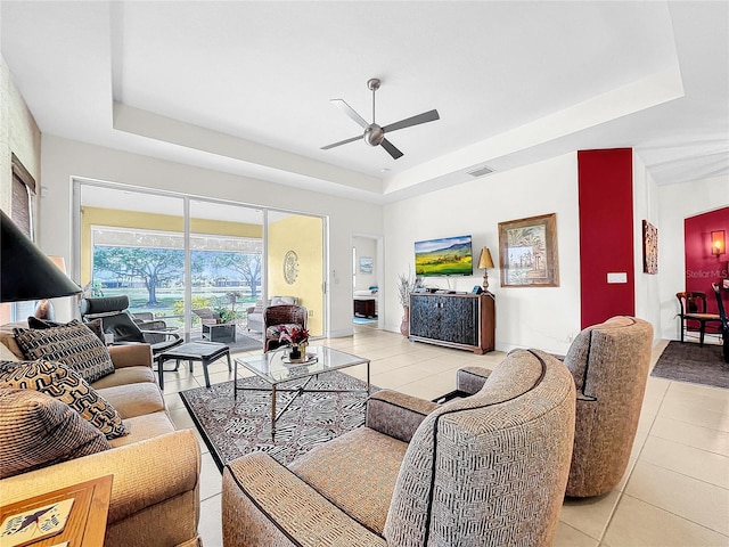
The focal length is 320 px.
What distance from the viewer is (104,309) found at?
3588 millimetres

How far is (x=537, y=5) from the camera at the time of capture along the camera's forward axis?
2.33 m

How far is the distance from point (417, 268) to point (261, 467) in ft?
18.0

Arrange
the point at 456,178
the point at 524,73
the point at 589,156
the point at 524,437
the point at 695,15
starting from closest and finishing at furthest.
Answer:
the point at 524,437
the point at 695,15
the point at 524,73
the point at 589,156
the point at 456,178

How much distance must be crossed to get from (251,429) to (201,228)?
351 centimetres

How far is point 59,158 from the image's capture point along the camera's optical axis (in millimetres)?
3777

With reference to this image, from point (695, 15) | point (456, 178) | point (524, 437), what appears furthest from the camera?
point (456, 178)

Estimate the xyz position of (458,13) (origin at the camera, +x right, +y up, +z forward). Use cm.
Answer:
(70, 194, 239)

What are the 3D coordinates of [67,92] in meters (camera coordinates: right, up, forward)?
(-2.67, 1.62, 2.89)

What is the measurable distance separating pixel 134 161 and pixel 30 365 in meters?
3.97

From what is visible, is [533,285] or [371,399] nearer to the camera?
[371,399]

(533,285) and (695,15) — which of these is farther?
(533,285)

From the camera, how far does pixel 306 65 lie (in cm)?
296

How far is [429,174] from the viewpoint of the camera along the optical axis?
540cm

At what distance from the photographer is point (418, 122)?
120 inches

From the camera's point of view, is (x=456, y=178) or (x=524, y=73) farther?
(x=456, y=178)

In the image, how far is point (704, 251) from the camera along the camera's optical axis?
5816 millimetres

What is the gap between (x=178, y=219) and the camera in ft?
15.6

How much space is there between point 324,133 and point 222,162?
4.98 ft

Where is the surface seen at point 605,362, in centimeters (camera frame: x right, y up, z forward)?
(109, -40, 145)

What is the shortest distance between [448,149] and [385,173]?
4.63ft

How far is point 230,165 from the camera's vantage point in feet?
15.4

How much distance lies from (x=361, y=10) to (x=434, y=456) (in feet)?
9.48
